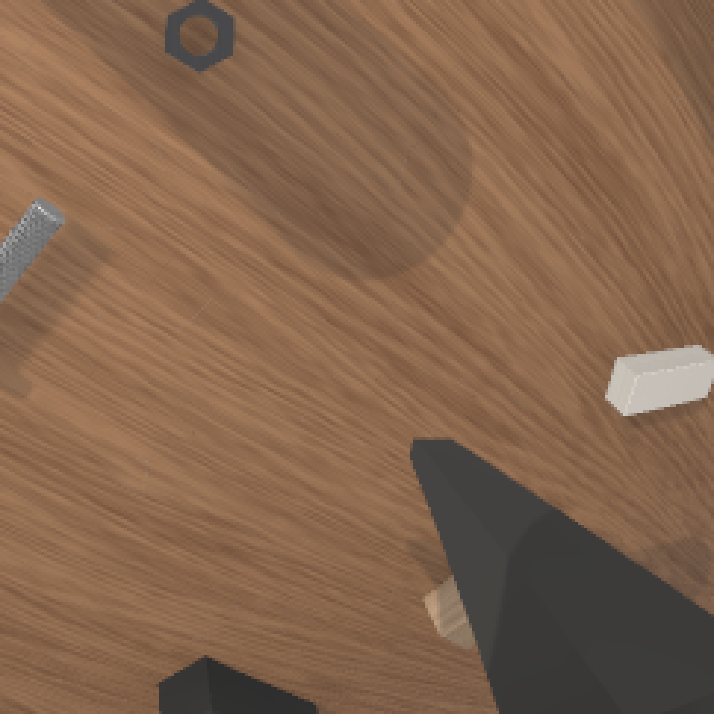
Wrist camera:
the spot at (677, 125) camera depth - 24cm
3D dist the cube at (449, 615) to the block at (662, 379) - 15cm
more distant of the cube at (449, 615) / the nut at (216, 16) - the cube
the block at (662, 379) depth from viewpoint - 28cm
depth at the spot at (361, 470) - 26cm
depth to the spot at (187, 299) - 20cm
